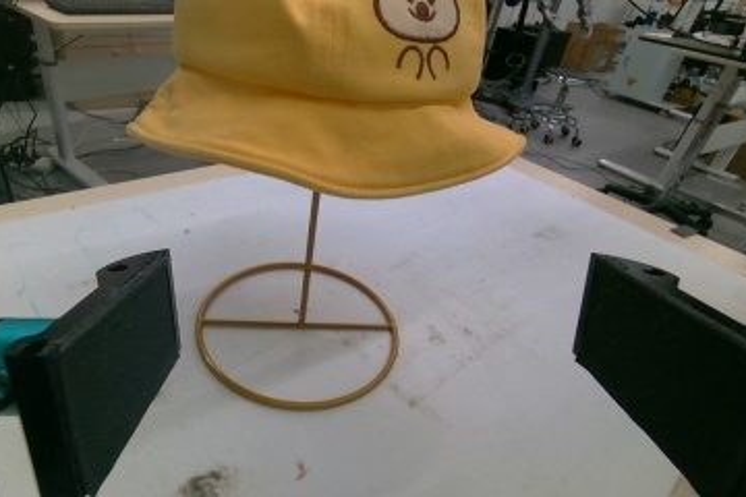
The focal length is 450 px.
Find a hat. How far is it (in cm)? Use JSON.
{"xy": [313, 96], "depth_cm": 19.3}
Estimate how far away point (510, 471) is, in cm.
28.3
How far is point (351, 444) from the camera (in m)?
0.284
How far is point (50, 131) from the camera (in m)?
2.029
